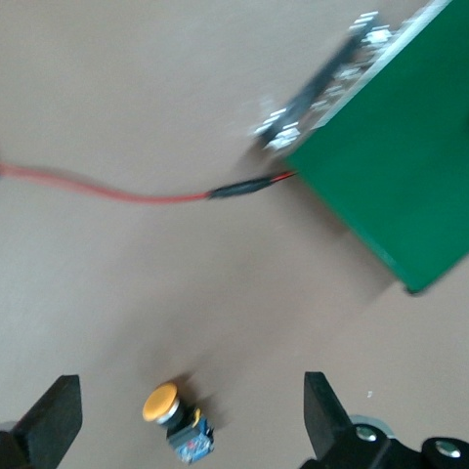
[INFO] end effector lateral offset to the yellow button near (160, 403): 1.8 in to the left.
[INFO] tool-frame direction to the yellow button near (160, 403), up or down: Down.
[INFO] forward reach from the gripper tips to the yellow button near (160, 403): 7.6 in.
